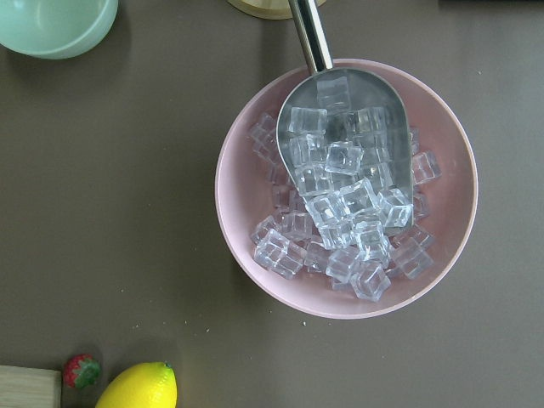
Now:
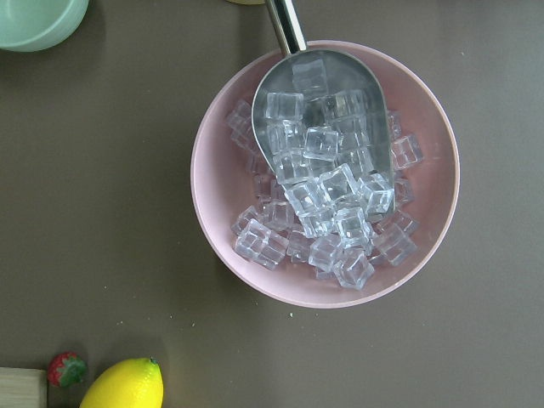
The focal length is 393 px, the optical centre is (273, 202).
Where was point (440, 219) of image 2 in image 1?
[457, 235]
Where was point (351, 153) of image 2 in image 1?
[371, 168]
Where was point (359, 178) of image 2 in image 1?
[379, 193]
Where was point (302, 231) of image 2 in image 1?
[320, 242]
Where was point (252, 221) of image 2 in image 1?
[272, 231]
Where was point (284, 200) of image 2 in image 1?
[303, 211]
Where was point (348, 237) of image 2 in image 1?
[367, 250]
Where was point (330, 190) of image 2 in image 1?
[350, 204]
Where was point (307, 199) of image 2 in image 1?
[327, 211]
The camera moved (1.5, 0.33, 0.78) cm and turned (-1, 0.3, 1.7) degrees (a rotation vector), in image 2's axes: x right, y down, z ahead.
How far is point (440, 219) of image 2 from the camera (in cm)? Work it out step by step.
Match in image 1: (457, 235)
Lens distortion: small
Corrected for the turn = (457, 235) rotated by (1, -0.3, -1.7) degrees = (455, 223)
Shift in x = 455 - 440 = 15 px
Pixels from centre = 455 - 273 = 182 px
Depth = (focal length · move right - pixels from centre · move ahead) / shift = (393 · 1.5 - 182 · 0.78) / 15 = (589.5 - 141.96) / 15 = 447.54 / 15 = 29.8 cm
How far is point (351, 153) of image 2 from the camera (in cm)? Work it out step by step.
Match in image 1: (371, 168)
Lens distortion: small
Corrected for the turn = (371, 168) rotated by (1, -0.3, -1.7) degrees = (368, 158)
Shift in x = 368 - 351 = 17 px
Pixels from centre = 368 - 273 = 95 px
Depth = (focal length · move right - pixels from centre · move ahead) / shift = (393 · 1.5 - 95 · 0.78) / 17 = (589.5 - 74.1) / 17 = 515.4 / 17 = 30.3 cm
